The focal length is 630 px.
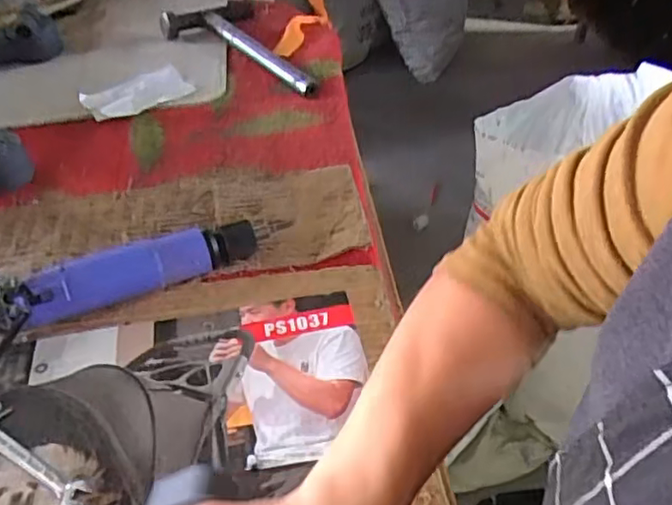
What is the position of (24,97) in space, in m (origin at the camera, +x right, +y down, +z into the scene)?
(-0.387, -0.191, 0.780)

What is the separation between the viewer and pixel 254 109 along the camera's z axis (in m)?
0.761

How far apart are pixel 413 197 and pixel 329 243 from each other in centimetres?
148.0

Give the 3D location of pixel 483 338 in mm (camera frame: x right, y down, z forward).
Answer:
(79, 46, 340)

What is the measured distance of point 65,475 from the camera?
15.74 inches

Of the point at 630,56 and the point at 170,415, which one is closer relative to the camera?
the point at 170,415

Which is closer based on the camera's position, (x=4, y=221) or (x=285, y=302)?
(x=285, y=302)

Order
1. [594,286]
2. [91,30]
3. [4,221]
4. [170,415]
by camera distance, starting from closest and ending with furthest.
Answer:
[594,286]
[170,415]
[4,221]
[91,30]

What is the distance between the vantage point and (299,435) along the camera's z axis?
415mm

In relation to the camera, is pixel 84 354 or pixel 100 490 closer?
pixel 100 490

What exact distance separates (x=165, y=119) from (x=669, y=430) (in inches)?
26.00

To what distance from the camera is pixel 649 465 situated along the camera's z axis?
0.216 meters

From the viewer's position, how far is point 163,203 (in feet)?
2.026

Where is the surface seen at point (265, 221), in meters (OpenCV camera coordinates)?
(-0.066, -0.028, 0.586)

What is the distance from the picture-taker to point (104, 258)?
0.499 meters

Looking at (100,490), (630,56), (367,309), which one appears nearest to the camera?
(100,490)

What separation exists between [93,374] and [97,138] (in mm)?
360

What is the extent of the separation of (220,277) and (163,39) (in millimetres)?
513

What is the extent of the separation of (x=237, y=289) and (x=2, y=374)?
0.191m

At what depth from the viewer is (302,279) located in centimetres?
53.4

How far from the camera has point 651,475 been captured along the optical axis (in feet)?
0.700

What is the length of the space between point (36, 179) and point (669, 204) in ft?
2.116

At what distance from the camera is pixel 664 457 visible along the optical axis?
21.0 cm
